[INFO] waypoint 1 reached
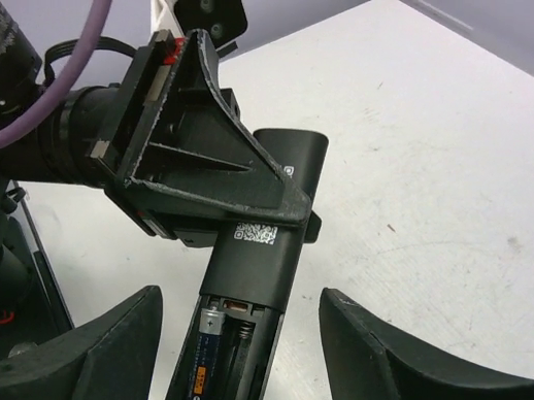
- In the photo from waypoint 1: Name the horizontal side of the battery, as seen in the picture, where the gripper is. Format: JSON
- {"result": "right"}
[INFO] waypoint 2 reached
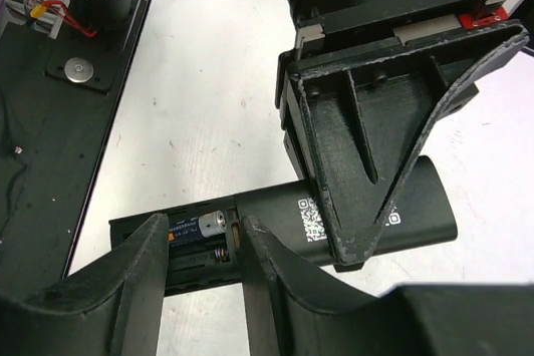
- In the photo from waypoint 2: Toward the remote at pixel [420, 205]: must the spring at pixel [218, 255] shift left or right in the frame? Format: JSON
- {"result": "right"}
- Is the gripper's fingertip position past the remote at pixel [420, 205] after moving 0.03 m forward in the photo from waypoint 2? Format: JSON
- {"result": true}
